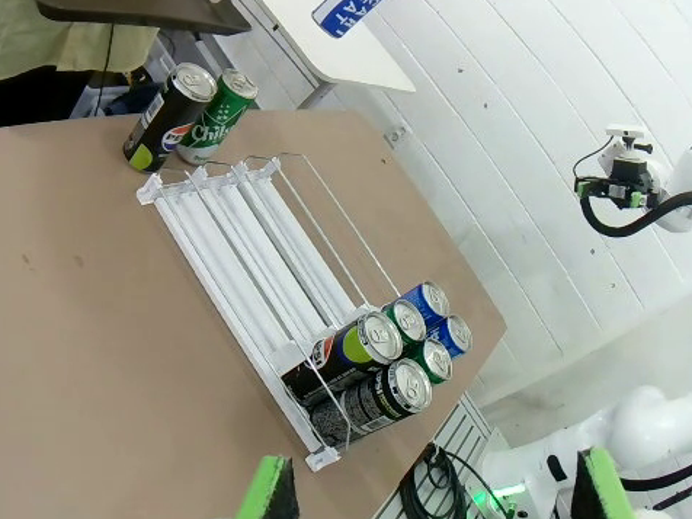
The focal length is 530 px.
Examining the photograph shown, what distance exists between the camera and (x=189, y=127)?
57.9 cm

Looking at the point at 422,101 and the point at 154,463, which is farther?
the point at 422,101

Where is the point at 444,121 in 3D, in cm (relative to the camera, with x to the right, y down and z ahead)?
(40.0, -57.3, 210.5)

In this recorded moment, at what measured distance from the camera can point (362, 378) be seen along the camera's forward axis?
515 millimetres

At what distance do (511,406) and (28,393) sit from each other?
2074mm

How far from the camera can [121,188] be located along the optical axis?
0.566 m

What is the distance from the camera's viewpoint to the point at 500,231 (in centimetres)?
206.0

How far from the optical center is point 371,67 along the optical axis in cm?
149.1

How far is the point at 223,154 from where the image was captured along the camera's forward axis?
730 mm

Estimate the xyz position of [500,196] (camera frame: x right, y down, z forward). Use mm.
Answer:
(614, -255, 2035)

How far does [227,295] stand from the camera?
58.8 centimetres

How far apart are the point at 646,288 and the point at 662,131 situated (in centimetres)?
59.8

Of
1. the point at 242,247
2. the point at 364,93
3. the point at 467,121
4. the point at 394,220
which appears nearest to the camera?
the point at 242,247

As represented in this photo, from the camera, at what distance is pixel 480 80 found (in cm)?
199.2

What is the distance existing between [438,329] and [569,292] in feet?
4.977

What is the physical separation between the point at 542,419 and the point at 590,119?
1.236 meters

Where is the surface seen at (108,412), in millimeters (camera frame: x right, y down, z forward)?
(-211, 131, 420)

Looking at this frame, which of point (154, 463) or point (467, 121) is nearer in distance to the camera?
point (154, 463)

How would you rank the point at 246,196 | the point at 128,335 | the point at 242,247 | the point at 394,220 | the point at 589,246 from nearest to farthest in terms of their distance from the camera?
1. the point at 128,335
2. the point at 242,247
3. the point at 246,196
4. the point at 394,220
5. the point at 589,246

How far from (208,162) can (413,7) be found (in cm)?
171.5

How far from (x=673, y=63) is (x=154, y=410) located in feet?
6.588

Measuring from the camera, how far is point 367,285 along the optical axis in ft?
2.657

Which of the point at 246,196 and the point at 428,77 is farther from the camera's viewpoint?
the point at 428,77
